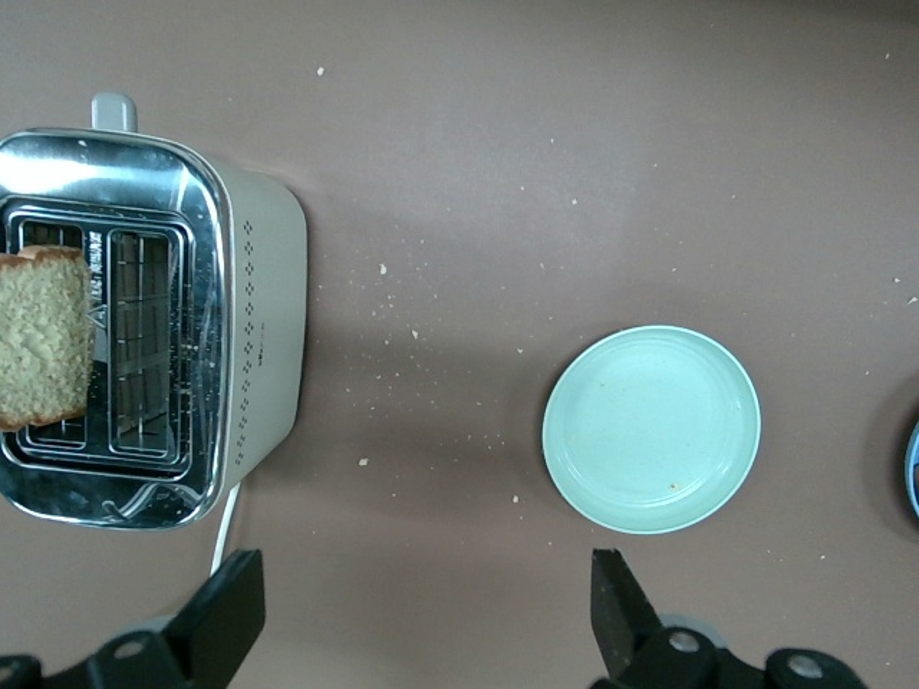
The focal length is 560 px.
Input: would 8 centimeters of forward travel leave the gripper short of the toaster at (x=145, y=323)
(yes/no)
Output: Yes.
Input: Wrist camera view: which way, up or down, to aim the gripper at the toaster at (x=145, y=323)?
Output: The gripper should go up.
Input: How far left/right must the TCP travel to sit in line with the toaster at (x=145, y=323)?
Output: Roughly 19.5 centimeters left for the toaster at (x=145, y=323).
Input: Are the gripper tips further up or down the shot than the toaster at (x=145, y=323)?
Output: In the shot, the gripper tips appear further down.
